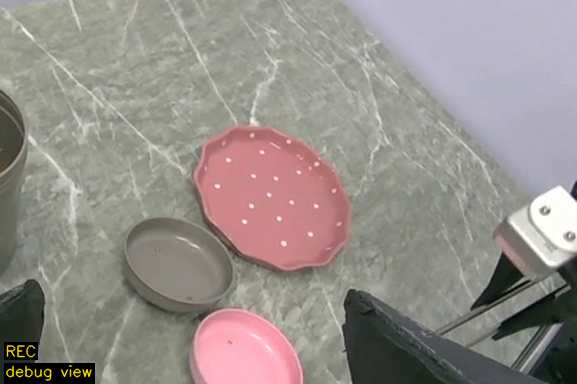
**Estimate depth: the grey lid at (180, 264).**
~21.8 in

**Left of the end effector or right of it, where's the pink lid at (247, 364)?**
right

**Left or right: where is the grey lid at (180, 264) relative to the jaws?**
left

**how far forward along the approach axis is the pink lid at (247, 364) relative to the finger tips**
~6.0 in

